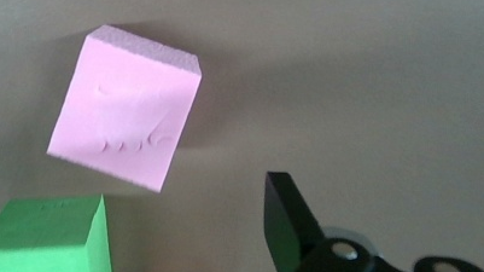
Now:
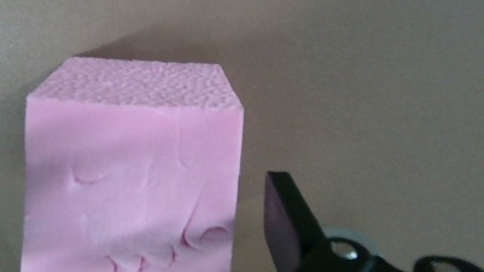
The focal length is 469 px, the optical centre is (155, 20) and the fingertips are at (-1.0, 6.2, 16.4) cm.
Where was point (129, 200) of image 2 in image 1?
[125, 109]
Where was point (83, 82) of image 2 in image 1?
[115, 39]
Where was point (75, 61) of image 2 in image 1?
[108, 27]
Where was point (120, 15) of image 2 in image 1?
[144, 7]
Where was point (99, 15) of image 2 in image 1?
[131, 3]
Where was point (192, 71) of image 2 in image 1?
[178, 53]
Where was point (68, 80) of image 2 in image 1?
[106, 35]
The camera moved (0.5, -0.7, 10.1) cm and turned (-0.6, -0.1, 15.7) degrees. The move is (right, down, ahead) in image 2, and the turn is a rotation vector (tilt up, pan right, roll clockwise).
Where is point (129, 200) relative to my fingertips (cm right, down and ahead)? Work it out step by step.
In image 1: (125, 109)
Lens distortion: small
With the camera's turn undone = (125, 109) rotated by (0.6, 0.1, -15.7) degrees = (150, 109)
Disparity in y = 109 - 200 = -91 px
Pixels from centre = 109 - 20 = 89 px
Depth = (focal length * move down - pixels from centre * move ahead) / disparity = (469 * (-0.7) - 89 * 10.1) / (-91) = (-328.3 - 898.9) / (-91) = -1227.2 / (-91) = 13.5 cm
Right of the camera = (x - centre x) * depth / focal length = (129 - 155) * 13.5 / 469 = -0.7 cm
Down from the camera = (y - centre y) * depth / focal length = (200 - 20) * 13.5 / 469 = 5.2 cm
From the fingertips = (right, down, depth) - fingertips = (-0.7, 5.2, 13.5) - (-1.0, 6.2, 16.4) = (0.3, -1.0, -2.9) cm
Between the fingers? maybe
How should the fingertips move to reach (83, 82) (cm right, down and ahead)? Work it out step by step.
In image 1: (115, 39)
Lens distortion: small
With the camera's turn undone = (115, 39) rotated by (0.6, 0.1, -15.7) degrees = (122, 44)
Disparity in x = 122 - 83 = 39 px
Pixels from centre = 122 - 155 = -33 px
Depth = (focal length * move right - pixels from centre * move ahead) / disparity = (469 * 0.5 - (-33) * 10.1) / 39 = (234.5 - (-333.3)) / 39 = 567.8 / 39 = 14.6 cm
Right of the camera = (x - centre x) * depth / focal length = (83 - 155) * 14.6 / 469 = -2.2 cm
Down from the camera = (y - centre y) * depth / focal length = (82 - 20) * 14.6 / 469 = 1.9 cm
From the fingertips = (right, down, depth) - fingertips = (-2.2, 1.9, 14.6) - (-1.0, 6.2, 16.4) = (-1.2, -4.3, -1.8) cm
Between the fingers? no
